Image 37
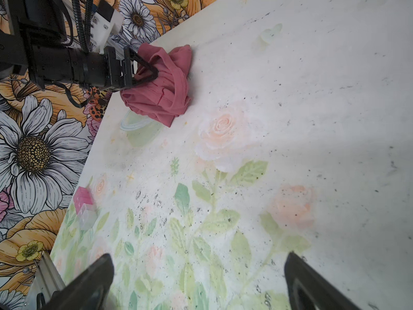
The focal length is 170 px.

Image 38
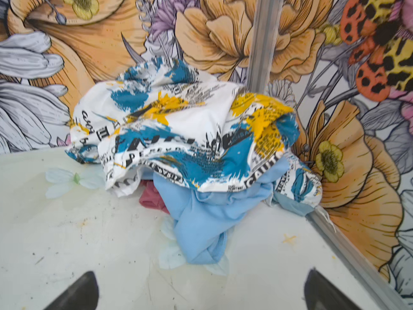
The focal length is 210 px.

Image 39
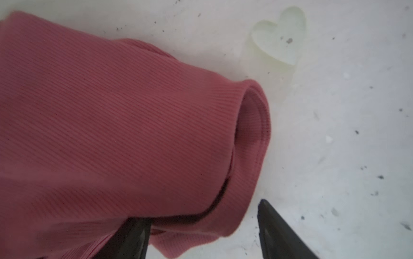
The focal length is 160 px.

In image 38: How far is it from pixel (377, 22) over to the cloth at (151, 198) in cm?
Approx. 35.3 centimeters
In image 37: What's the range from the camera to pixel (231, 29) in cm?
Approx. 36.0 centimeters
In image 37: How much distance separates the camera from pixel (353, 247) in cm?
Approx. 15.4 centimeters
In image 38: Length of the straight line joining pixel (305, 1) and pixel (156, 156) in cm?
Approx. 35.5 centimeters
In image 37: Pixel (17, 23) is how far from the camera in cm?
Approx. 24.6 centimeters
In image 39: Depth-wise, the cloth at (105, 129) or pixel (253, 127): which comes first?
The cloth at (105, 129)
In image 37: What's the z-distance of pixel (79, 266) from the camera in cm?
Approx. 38.7 centimeters
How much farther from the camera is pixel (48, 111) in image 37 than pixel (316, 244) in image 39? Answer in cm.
43.7 centimeters
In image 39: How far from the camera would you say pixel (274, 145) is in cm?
Approx. 10.7 centimeters
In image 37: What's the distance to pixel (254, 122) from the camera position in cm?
Approx. 25.4 centimeters
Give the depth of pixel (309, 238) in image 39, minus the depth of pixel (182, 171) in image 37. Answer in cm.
-19.2 centimeters
